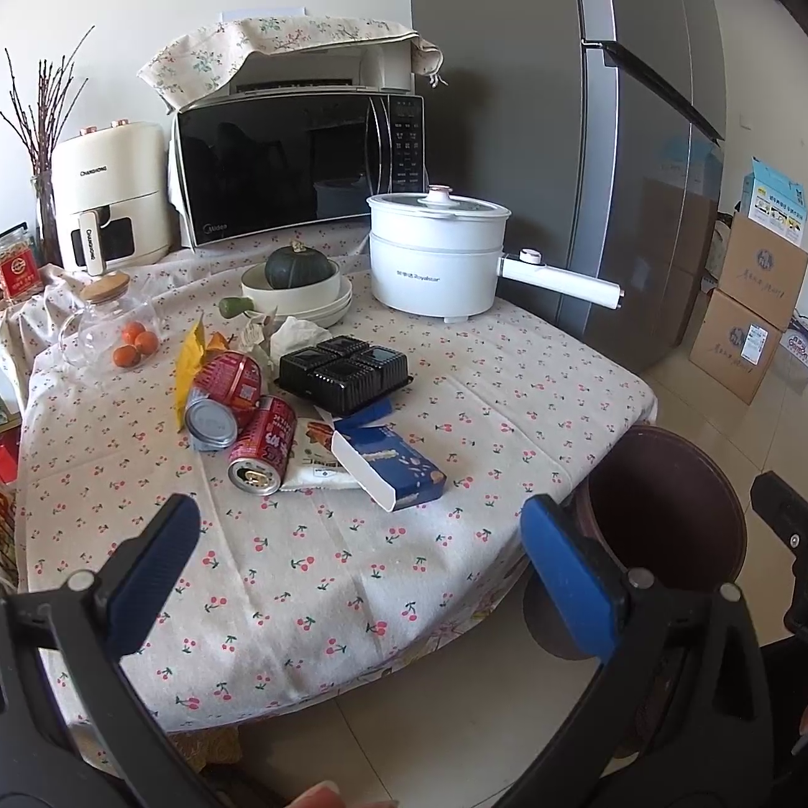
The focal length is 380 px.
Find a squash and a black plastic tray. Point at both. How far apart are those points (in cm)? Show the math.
Squash: at (297, 268), depth ≈ 52.2 cm
Black plastic tray: at (344, 372), depth ≈ 36.9 cm
Offset across the image ≈ 17.3 cm
Depth offset = 52.2 - 36.9 = 15.3 cm
Distance = √(offset across the image² + depth offset²) = √(17.3² + 15.3²) = 23.1 cm
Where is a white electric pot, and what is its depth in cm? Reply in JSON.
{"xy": [434, 255], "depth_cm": 51.3}
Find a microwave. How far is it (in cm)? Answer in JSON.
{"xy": [294, 168], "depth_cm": 56.6}
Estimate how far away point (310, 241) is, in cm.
68.6
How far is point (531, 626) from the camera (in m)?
0.458
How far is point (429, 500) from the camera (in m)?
0.299
